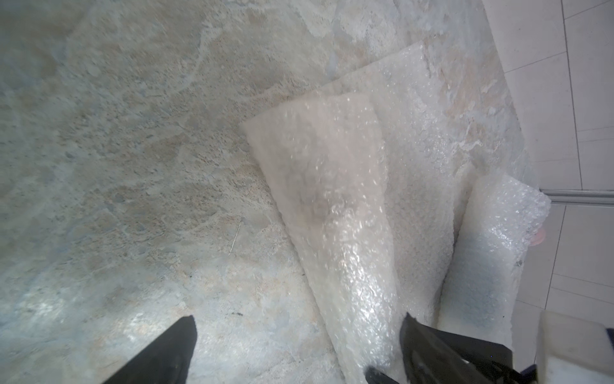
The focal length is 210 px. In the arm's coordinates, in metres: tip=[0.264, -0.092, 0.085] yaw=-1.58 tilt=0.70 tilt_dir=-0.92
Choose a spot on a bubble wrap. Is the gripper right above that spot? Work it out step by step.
Bubble wrap: pixel (506, 212)
Where the gripper would land: (247, 266)
Offset right in the image ≈ 0.361 m
Offset up in the image ≈ 0.014 m
Image right, in the arm's axes = (cos(yaw), sin(yaw)) = (cos(-1.58), sin(-1.58)) = (-0.009, -1.000)
Image up, in the arm's axes = (-sin(yaw), cos(yaw)) = (1.000, -0.009)
Move = offset right × image right + offset up × image up = 0.361 × (-0.009, -1.000) + 0.014 × (1.000, -0.009) = (0.011, -0.361) m
Target = tip + move = (0.264, -0.092) + (0.011, -0.361) = (0.275, -0.453) m
Length of the move = √(0.011² + (-0.361)²) = 0.361 m
Lined up (within 0.02 m)? 0.361 ≥ 0.02, so no
